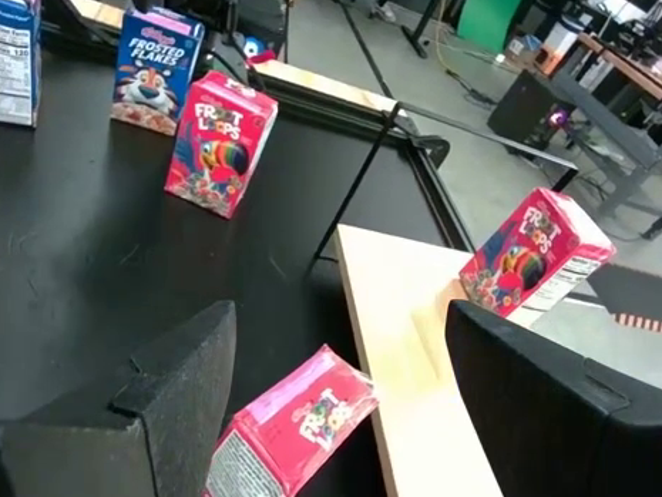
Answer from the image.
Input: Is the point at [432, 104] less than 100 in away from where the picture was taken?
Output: Nope.
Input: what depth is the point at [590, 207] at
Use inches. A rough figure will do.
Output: 128 in.
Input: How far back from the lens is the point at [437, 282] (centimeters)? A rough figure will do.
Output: 47 cm.
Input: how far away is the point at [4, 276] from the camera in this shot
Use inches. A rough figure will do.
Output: 13 in.
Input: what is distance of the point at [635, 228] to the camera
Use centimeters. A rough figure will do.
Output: 336 cm.
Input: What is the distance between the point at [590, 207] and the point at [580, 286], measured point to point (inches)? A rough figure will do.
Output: 40 in.
